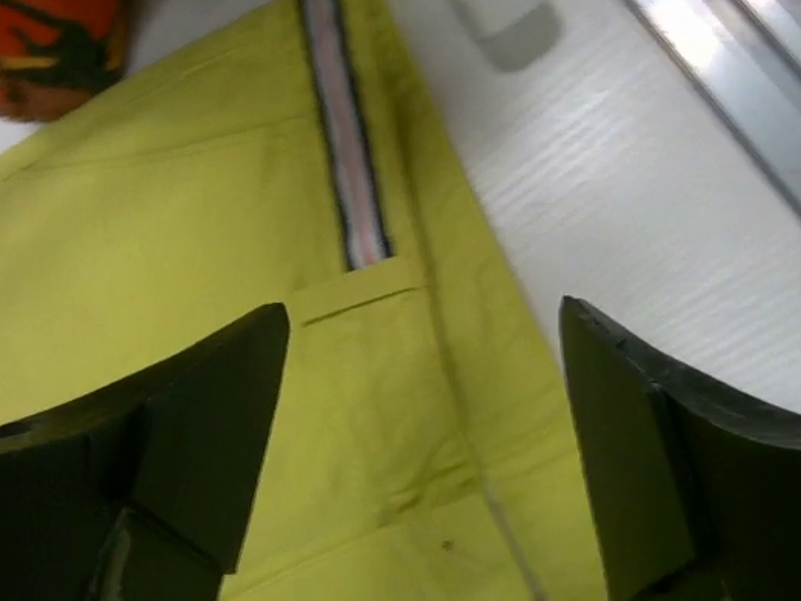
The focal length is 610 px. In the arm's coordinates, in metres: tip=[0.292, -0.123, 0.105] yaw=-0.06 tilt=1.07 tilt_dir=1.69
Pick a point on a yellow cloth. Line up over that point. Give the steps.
Yellow cloth: pixel (169, 209)
Spot straight below the gripper: (500, 322)
Offset right in the picture ≈ -0.144 m
Offset up in the picture ≈ 0.051 m
Picture right, in the arm's axes = (cos(yaw), sin(yaw)) = (cos(-0.06), sin(-0.06)) = (0.998, -0.060)
Picture up, in the arm's axes = (-sin(yaw), cos(yaw)) = (0.060, 0.998)
Move = offset right × picture right + offset up × picture up = -0.144 × (0.998, -0.060) + 0.051 × (0.060, 0.998) = (-0.141, 0.060) m
Goal = tip + move = (0.292, -0.123) + (-0.141, 0.060) = (0.151, -0.063) m
Distance to move = √((-0.141)² + 0.060²) = 0.153 m
Already lined up (within 0.02 m)? 0.153 ≥ 0.02, so no
